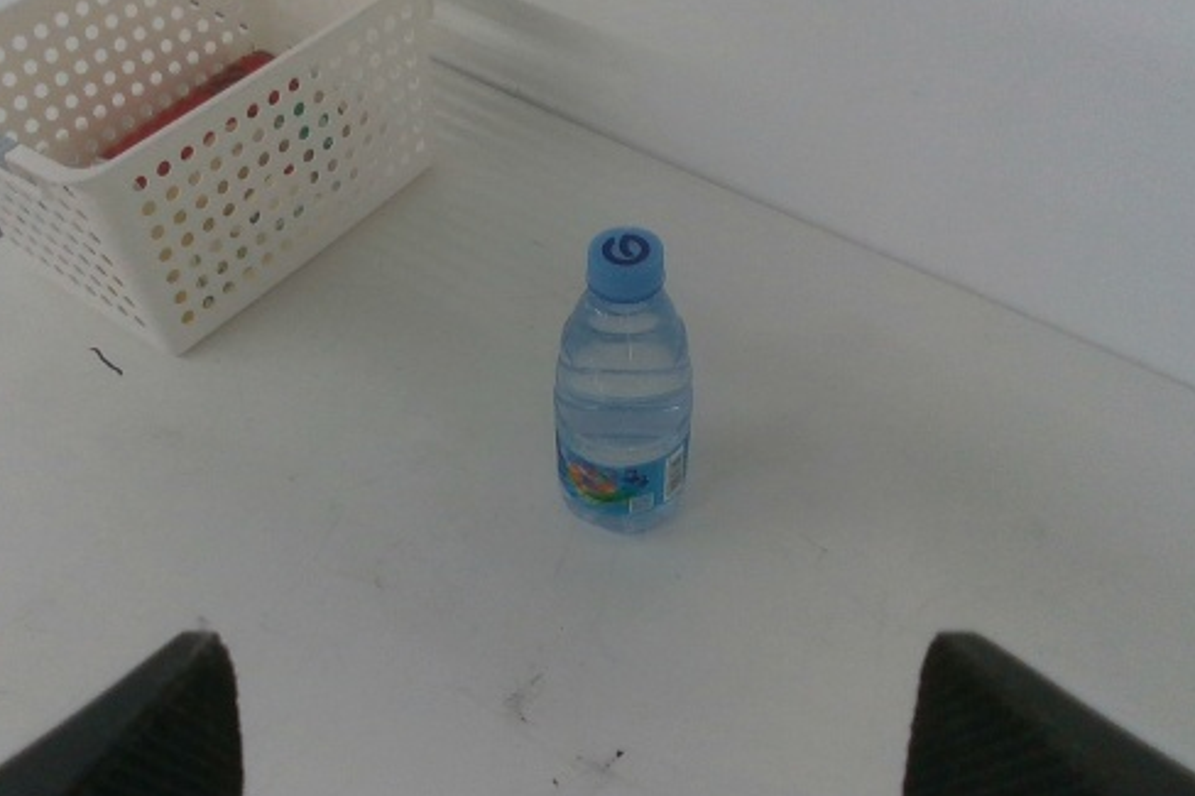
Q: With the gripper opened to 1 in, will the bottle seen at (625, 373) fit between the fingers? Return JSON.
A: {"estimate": false}
